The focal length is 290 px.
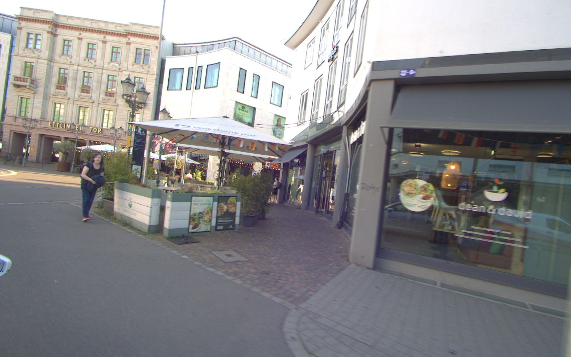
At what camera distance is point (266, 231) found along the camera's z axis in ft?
27.6

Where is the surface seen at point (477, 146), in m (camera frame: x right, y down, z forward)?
(4.28, -0.87, 6.60)

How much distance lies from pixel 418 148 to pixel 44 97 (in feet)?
141

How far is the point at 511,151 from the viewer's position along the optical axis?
6.39 m

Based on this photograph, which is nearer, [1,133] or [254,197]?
[254,197]

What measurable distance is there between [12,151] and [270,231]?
41537 mm

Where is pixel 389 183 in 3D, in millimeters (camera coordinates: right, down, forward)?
(2230, -71, 6395)

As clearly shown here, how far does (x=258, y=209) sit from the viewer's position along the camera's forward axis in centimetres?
942

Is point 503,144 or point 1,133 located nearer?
point 503,144

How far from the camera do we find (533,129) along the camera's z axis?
14.0 feet

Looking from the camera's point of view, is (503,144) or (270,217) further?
(270,217)

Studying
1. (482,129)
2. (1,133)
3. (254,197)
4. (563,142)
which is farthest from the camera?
(1,133)

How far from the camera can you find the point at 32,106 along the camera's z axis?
34246 mm

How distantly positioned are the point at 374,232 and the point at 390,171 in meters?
1.37

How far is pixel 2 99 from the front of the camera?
3446cm

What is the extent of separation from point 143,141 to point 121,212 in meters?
3.83

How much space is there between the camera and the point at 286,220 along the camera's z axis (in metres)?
11.3

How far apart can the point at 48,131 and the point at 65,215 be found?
35.4 metres

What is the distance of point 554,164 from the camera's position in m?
6.31

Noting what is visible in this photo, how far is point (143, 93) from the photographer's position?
11379 millimetres

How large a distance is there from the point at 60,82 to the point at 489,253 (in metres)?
45.2

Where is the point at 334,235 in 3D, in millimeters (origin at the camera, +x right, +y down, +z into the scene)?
(1510, 1489, 9290)

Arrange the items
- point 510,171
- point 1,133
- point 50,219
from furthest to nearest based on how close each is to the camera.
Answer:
point 1,133
point 510,171
point 50,219
